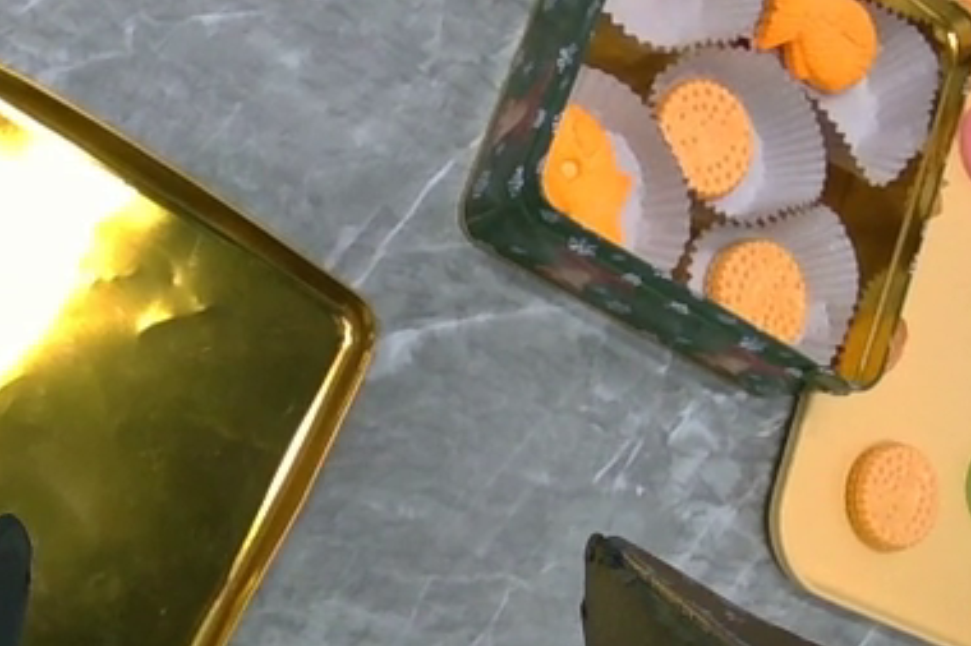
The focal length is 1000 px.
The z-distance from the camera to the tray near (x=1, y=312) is 32.0cm.
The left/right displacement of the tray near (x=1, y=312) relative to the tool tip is 10.5cm to the left.
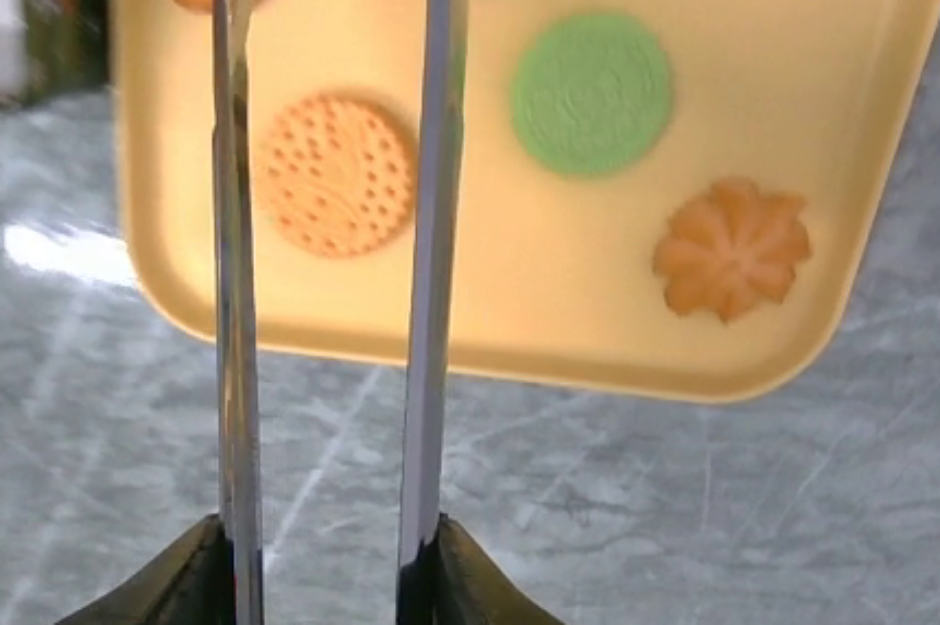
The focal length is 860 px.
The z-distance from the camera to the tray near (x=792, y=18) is 23.0cm.
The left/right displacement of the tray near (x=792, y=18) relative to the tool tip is 12.1cm to the right.
